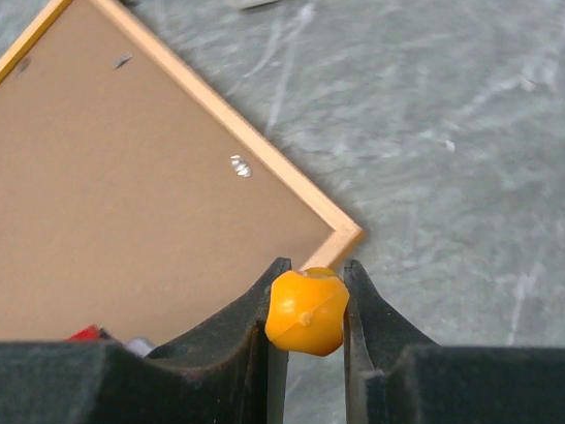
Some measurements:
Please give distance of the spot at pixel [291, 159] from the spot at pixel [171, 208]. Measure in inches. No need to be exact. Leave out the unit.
4

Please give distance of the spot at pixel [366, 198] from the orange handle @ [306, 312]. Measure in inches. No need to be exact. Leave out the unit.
10

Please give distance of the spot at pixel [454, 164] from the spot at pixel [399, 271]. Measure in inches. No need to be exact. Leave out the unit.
4

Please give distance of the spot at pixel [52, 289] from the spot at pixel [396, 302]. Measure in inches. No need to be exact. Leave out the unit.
12

